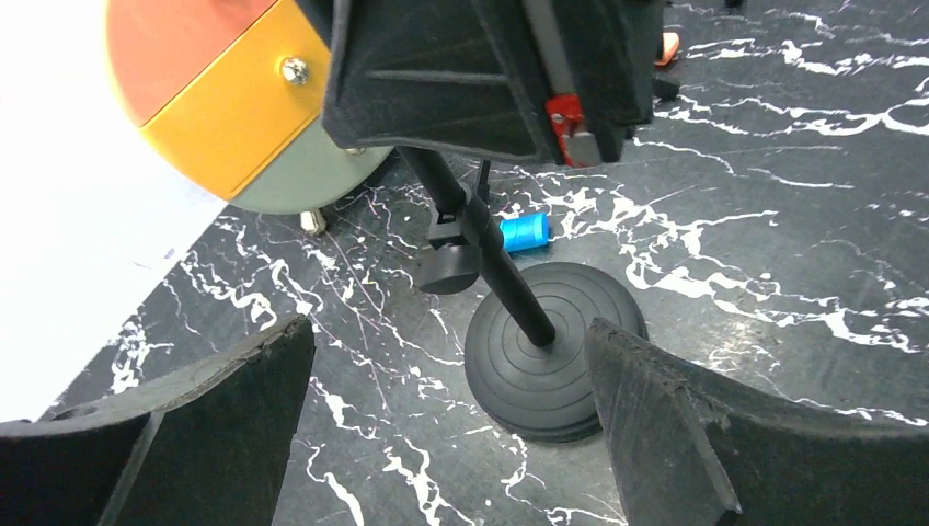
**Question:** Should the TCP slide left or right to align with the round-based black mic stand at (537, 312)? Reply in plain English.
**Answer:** It's right for the round-based black mic stand.

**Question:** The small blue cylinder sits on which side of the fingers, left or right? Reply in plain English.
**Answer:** From what I can see, right.

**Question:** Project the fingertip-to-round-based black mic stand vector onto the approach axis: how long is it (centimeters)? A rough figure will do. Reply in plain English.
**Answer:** Around 6 cm to go.

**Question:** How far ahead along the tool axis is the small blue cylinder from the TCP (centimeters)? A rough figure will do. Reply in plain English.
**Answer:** Roughly 15 cm.

